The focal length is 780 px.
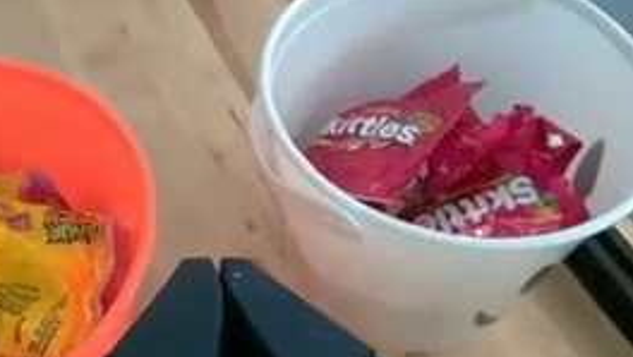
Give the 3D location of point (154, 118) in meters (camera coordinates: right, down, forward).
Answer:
(-0.090, -0.033, 0.426)

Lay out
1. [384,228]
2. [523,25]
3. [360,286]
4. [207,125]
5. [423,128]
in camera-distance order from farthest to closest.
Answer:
[207,125], [523,25], [423,128], [360,286], [384,228]

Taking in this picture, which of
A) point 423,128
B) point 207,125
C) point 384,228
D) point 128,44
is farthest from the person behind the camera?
point 128,44

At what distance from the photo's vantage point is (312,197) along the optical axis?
0.27m

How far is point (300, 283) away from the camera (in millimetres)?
376

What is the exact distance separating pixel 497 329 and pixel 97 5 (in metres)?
0.30

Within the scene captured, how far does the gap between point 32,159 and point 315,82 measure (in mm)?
128

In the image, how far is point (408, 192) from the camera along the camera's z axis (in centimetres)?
32.3

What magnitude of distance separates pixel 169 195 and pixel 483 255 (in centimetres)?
18.5

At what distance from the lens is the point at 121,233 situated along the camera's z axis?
0.30 metres

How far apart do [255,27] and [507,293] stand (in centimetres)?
24.1

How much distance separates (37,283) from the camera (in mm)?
273

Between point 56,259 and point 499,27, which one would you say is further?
point 499,27

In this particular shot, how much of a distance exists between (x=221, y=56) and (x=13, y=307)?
234 mm

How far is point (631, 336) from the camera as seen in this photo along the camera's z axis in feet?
1.24

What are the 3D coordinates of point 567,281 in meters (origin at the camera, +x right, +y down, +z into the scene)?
(0.113, 0.048, 0.395)

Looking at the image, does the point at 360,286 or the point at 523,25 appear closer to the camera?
the point at 360,286

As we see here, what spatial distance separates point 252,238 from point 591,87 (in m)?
0.16

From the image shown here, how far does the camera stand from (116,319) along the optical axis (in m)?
0.24

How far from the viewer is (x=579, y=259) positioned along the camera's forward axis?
0.40 meters

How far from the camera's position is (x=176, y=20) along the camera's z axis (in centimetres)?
47.6

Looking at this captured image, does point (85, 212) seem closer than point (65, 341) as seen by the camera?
No

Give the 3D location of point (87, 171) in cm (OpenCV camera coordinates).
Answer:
(-9.3, -0.3, 30.5)
